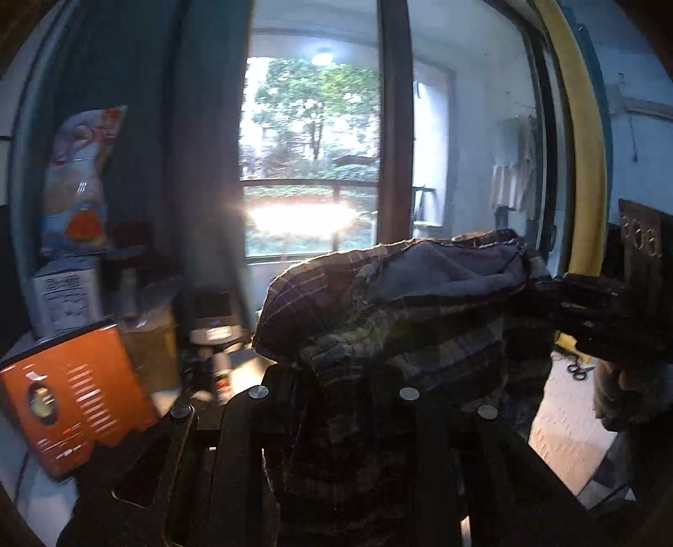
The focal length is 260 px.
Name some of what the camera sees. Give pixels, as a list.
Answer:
- orange box [76, 404]
- dark plaid pants [379, 320]
- white carton [67, 295]
- snack bag [80, 177]

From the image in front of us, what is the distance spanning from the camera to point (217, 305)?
1.433 ft

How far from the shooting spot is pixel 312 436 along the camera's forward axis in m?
0.090

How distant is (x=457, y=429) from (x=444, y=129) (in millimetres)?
2617

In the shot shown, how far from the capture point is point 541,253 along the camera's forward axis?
886 mm

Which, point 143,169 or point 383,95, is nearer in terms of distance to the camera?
point 143,169

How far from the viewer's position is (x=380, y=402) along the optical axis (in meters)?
0.082

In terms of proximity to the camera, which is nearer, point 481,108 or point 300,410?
point 300,410

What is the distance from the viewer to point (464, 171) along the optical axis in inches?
79.03

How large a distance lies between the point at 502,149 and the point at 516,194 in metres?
0.371

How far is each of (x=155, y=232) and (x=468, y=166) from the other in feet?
7.818

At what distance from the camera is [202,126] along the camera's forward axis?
13.22 inches

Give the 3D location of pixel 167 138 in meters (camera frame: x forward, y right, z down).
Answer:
(0.333, -0.292, -0.245)

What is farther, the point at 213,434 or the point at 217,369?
the point at 217,369

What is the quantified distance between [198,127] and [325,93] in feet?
1.177

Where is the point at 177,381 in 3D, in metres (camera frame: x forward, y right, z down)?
(0.356, -0.267, 0.174)

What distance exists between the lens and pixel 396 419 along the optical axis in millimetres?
75

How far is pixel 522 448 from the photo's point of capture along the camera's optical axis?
0.051 meters
